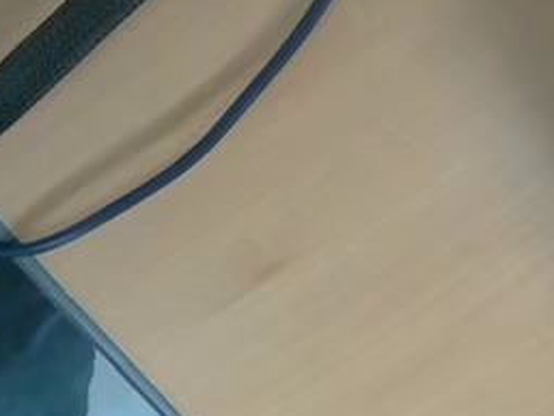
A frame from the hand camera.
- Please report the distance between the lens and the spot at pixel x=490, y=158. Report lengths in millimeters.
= 339
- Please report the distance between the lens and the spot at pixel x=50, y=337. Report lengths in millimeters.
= 683
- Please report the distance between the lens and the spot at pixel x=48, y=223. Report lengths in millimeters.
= 316
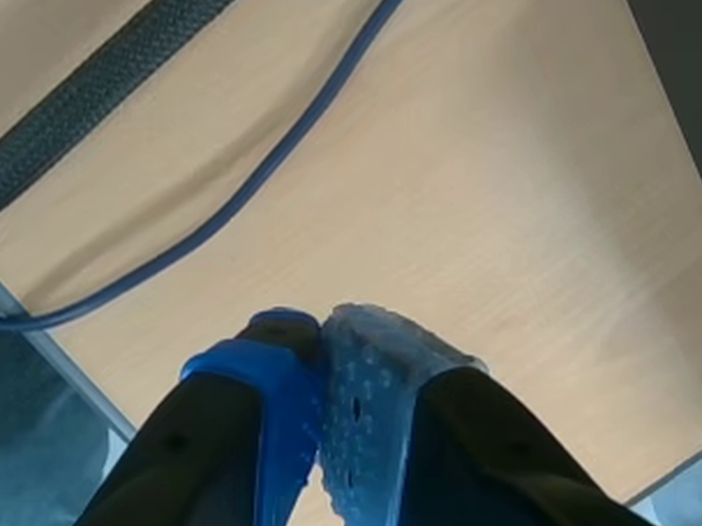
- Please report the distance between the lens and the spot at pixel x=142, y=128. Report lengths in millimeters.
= 297
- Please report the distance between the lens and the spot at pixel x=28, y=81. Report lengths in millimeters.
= 284
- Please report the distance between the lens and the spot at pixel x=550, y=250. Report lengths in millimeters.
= 354
